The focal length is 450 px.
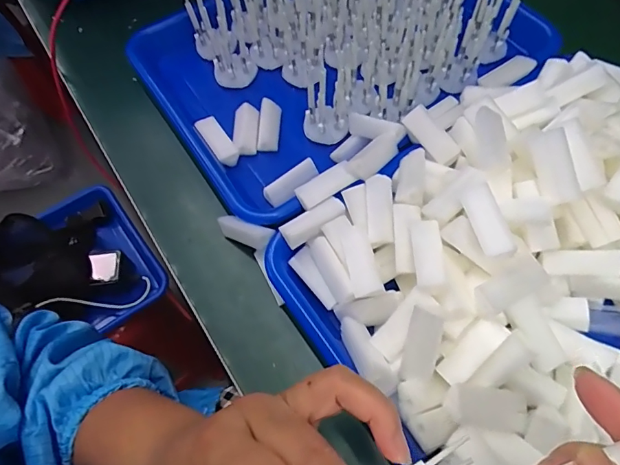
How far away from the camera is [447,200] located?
28.4 cm

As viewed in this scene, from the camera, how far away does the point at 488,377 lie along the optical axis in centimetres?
25.3

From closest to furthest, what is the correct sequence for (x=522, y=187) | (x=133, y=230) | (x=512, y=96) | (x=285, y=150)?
(x=522, y=187) → (x=512, y=96) → (x=285, y=150) → (x=133, y=230)

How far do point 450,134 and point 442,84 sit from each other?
0.260 ft

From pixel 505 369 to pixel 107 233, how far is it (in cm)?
66.0

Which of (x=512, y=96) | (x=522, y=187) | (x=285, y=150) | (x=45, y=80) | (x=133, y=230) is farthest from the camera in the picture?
(x=45, y=80)

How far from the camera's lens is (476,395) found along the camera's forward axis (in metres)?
0.249

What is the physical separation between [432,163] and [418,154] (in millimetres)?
13

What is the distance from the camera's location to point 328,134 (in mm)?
377

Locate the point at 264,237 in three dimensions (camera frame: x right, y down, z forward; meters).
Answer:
(-0.032, 0.003, 0.319)

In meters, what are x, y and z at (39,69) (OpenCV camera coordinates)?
(-0.679, -0.413, 1.124)

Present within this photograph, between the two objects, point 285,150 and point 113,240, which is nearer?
point 285,150

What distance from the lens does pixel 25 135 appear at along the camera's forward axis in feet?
3.636

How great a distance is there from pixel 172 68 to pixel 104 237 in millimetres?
413

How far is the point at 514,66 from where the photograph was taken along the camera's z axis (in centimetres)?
36.5

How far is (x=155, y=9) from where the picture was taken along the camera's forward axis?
0.473m

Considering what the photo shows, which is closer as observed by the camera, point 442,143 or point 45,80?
point 442,143

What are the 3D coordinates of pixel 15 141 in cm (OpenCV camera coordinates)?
(-72.4, -22.7, 110.4)

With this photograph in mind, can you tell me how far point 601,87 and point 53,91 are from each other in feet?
3.951

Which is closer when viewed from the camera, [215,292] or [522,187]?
[522,187]

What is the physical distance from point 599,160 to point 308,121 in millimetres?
214

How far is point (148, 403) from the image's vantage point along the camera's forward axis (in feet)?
0.901

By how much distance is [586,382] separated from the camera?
178mm
